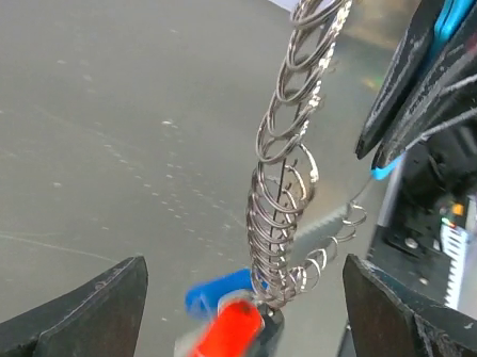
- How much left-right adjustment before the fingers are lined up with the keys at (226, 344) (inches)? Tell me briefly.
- About 0.3 inches left.
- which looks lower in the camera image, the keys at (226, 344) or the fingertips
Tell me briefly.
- The keys at (226, 344) is lower in the camera image.
